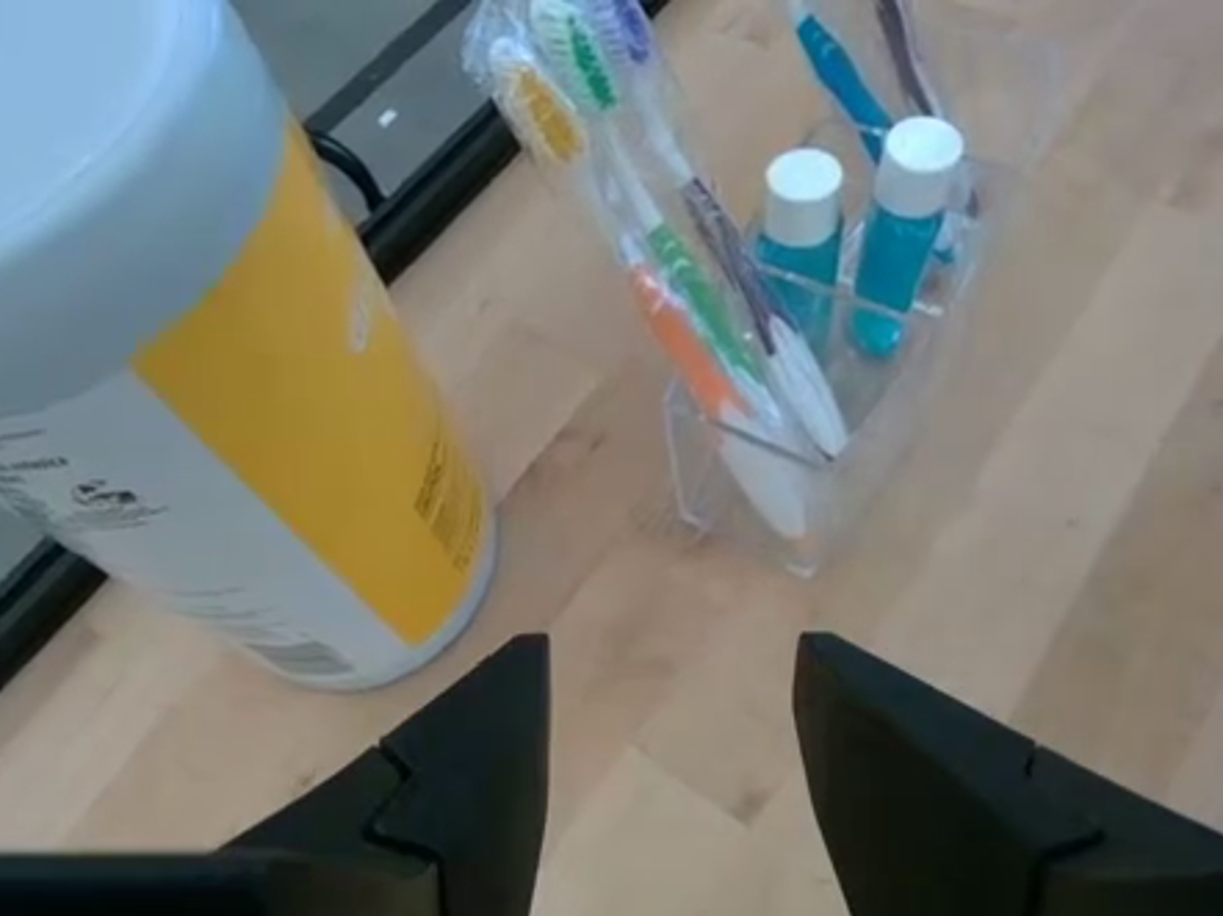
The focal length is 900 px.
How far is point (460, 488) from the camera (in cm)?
28.7
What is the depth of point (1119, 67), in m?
0.393
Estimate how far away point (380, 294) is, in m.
0.230
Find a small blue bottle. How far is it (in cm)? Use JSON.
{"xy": [925, 142], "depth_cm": 26.5}
